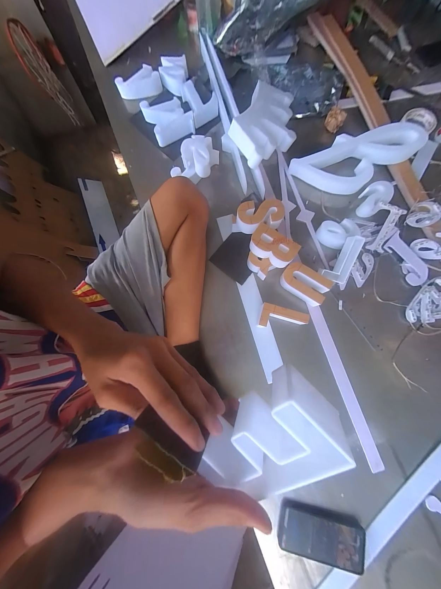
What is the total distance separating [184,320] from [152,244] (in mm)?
190

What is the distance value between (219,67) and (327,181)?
1.958ft

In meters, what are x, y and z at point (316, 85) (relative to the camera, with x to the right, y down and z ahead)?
(0.303, -0.661, 0.624)

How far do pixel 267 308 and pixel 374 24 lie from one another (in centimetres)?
102.6

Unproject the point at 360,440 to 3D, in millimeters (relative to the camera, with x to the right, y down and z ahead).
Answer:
(315, 327, 442)

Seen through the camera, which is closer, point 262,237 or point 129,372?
point 129,372

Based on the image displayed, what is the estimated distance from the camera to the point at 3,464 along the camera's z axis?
0.21 metres

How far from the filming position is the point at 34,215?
113.5 cm

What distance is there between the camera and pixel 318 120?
2.029ft

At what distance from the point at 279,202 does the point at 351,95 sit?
52.2 cm

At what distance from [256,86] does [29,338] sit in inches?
31.94

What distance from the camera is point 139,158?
652 millimetres

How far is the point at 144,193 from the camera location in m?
0.66

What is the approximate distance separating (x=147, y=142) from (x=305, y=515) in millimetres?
1059

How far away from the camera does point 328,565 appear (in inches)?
15.68

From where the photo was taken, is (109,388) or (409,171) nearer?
(109,388)

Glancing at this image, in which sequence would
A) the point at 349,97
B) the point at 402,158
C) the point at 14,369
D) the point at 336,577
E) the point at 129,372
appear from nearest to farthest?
1. the point at 129,372
2. the point at 14,369
3. the point at 336,577
4. the point at 402,158
5. the point at 349,97

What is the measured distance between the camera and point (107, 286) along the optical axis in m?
0.44

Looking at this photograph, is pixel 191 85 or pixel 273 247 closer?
pixel 273 247

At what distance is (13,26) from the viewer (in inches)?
45.79

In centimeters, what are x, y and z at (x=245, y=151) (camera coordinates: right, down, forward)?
(6.5, -37.8, 52.0)

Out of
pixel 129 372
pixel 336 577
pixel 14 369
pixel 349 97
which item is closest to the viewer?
pixel 129 372

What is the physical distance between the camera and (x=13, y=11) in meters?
1.34
